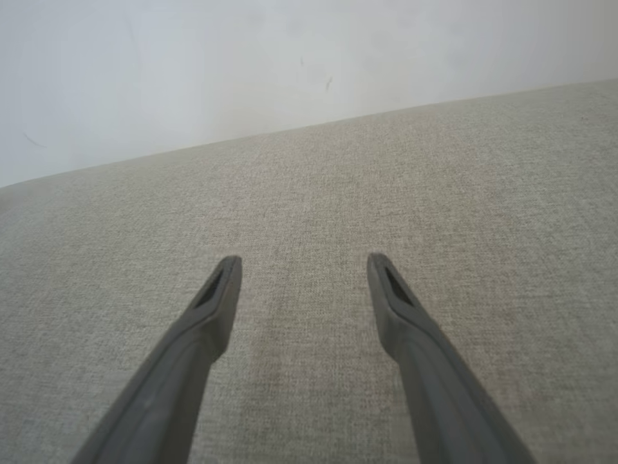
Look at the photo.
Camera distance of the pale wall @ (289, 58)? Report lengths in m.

~0.432 m

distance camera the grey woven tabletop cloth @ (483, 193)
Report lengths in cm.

~15.9 cm

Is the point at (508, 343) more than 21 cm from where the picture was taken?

no

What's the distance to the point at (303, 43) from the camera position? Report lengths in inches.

~16.5 in

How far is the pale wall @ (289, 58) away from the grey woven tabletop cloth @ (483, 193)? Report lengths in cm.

~36.1 cm

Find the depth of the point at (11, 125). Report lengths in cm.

~55.3 cm

